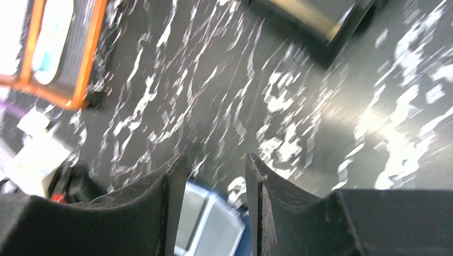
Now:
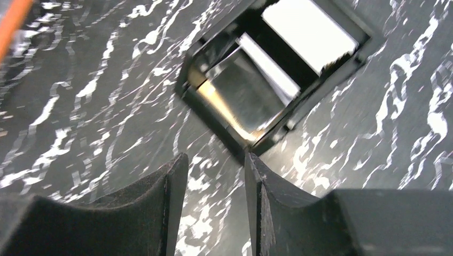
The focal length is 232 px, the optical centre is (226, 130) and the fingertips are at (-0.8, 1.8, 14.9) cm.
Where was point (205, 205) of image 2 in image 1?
[290, 124]
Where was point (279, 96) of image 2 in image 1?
out of view
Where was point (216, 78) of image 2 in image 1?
out of view
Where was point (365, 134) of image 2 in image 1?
out of view
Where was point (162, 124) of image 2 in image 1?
[233, 50]
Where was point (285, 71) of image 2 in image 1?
out of view
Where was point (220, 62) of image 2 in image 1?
out of view
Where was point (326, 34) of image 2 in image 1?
out of view
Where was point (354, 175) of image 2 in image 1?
out of view
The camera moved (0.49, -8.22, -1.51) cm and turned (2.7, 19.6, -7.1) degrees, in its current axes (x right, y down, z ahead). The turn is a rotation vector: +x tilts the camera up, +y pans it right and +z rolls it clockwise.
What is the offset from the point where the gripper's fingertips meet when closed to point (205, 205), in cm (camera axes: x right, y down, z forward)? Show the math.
Same point in image 1: (290, 124)
Lens distortion: small
Without the rotation = (290, 124) rotated by (-2.7, -19.6, 7.1) degrees = (209, 138)
Shift in y = 138 - 205 = -67 px
Pixels from centre = 138 - 130 = 8 px
Depth = (focal length × move down - pixels from centre × move ahead) / shift = (232 × (-8.22) - 8 × (-1.51)) / (-67) = (-1907.04 - (-12.08)) / (-67) = -1894.96 / (-67) = 28.3 cm
Right of the camera = (x - centre x) × depth / focal length = (205 - 226) × 28.3 / 232 = -2.6 cm
Down from the camera = (y - centre y) × depth / focal length = (205 - 130) × 28.3 / 232 = 9.1 cm
From the fingertips = (right, down, depth) - fingertips = (-2.6, 9.1, 28.3) - (-0.8, 1.8, 14.9) = (-1.8, 7.3, 13.4) cm
Between the fingers? no
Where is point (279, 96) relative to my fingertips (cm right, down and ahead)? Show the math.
Same point in image 1: out of view, so can't triangulate
Depth by eye ≈ 25.4 cm
Right of the camera = (x - centre x) × depth / focal length = (279 - 226) × 25.4 / 232 = 5.8 cm
Down from the camera = (y - centre y) × depth / focal length = (96 - 130) × 25.4 / 232 = -3.7 cm
From the fingertips = (right, down, depth) - fingertips = (5.8, -3.7, 25.4) - (-0.8, 1.8, 14.9) = (6.6, -5.5, 10.5) cm
Between the fingers? no
